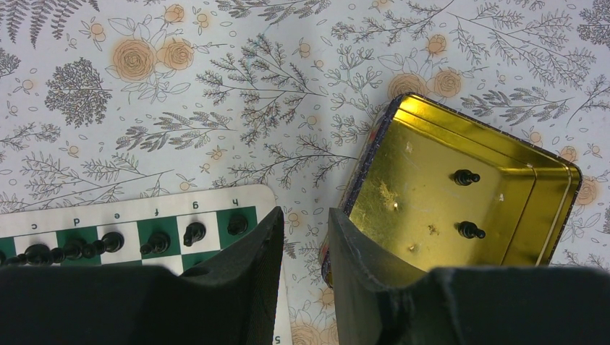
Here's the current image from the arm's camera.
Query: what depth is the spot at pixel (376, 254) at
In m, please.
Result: Approximately 0.089 m.
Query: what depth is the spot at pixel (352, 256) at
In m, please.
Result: Approximately 0.086 m.
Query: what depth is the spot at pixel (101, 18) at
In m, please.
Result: Approximately 0.293 m.
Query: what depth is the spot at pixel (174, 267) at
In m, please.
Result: Approximately 0.293 m.
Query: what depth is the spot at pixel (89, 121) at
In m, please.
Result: Approximately 0.292 m.
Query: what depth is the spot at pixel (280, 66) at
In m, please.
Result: Approximately 0.299 m.
